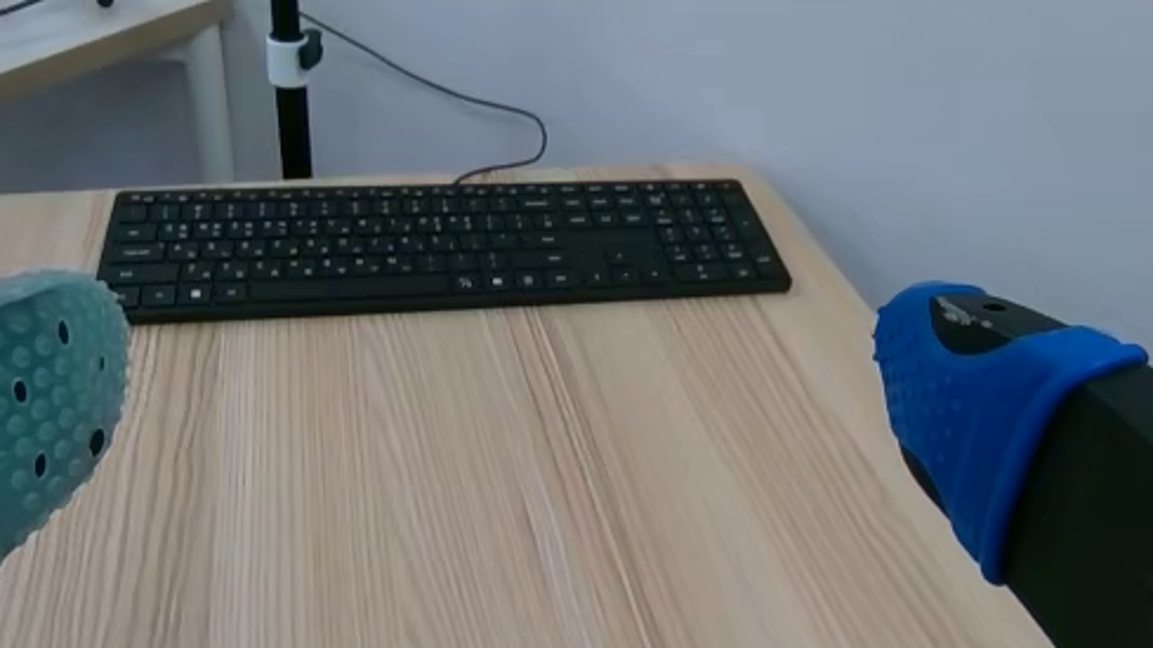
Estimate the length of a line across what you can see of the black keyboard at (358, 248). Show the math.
True span ≈ 40.7 cm
Opposite edges: (101, 259), (766, 231)
Span in the image = √((766 − 101)² + (259 − 231)²) = 666 px
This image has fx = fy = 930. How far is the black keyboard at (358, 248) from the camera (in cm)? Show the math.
Depth = focal length × true span ÷ span in the image = 930 × 40.7 ÷ 666 = 56.8 cm
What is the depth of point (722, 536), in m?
0.433
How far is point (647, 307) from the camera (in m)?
0.565
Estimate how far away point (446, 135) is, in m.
0.838
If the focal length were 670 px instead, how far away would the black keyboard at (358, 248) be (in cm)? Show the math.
Depth = focal length × true span ÷ span in the image = 670 × 40.7 ÷ 666 = 40.9 cm
